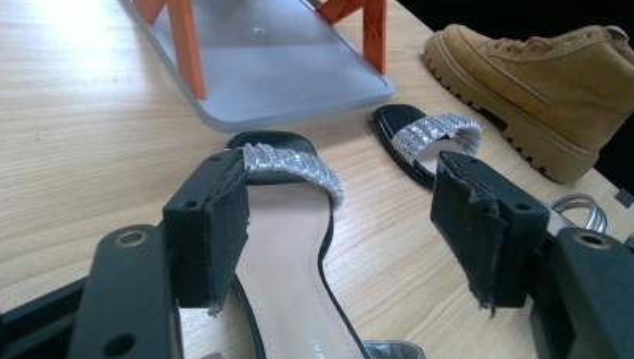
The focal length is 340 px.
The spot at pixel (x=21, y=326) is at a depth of 6 cm.
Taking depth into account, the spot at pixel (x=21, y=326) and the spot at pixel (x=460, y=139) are 37 cm apart.
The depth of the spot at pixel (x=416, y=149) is 32 cm.
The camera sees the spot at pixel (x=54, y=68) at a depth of 26 cm.
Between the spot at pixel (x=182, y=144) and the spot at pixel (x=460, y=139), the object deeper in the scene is the spot at pixel (x=460, y=139).
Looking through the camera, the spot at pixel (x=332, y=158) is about 31 cm away.
